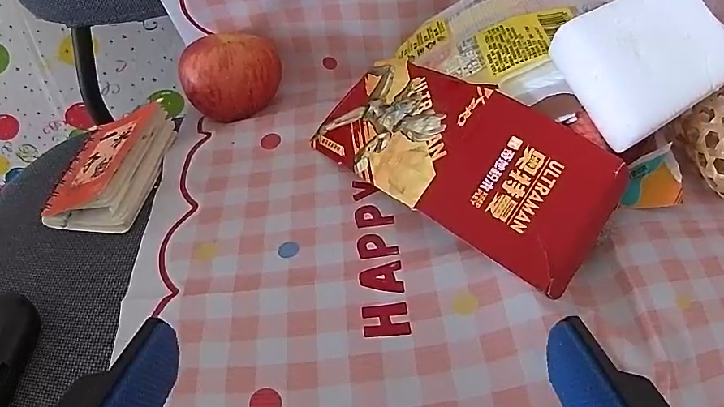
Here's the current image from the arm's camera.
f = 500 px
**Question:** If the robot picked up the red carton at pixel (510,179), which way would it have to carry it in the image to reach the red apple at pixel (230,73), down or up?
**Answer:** up

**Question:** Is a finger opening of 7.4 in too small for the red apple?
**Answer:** No.

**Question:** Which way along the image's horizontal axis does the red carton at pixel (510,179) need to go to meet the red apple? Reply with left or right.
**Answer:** left

